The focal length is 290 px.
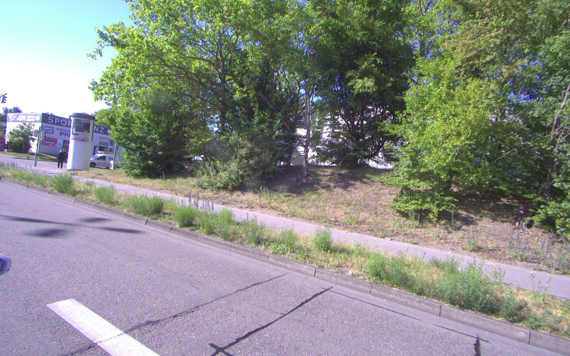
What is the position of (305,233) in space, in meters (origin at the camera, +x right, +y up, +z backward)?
(0.47, -1.15, -7.30)

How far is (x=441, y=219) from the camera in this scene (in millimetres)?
9710

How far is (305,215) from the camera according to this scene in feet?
34.5

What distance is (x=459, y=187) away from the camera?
1159 centimetres

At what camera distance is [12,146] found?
140 feet

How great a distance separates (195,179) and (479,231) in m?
12.5

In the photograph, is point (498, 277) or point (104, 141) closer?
point (498, 277)

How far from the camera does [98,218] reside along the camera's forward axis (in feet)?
25.9

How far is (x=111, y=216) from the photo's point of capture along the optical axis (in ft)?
27.9

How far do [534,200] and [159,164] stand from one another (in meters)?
17.1

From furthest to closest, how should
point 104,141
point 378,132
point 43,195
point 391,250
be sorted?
point 104,141 → point 378,132 → point 43,195 → point 391,250

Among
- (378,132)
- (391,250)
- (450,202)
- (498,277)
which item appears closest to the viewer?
(498,277)

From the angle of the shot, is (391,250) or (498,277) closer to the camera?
(498,277)

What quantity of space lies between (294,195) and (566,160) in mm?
9015

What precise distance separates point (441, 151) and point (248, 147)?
832 cm

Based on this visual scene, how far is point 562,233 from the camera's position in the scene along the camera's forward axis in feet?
24.6

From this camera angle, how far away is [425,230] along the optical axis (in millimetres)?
9174

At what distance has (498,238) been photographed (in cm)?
843

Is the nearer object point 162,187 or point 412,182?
point 412,182

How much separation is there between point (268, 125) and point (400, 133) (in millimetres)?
7569

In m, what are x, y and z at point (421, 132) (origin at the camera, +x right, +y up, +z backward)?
(4.71, 1.80, -10.24)

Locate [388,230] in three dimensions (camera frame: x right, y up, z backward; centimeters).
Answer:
(314, -132, -905)

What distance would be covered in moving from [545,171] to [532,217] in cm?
184
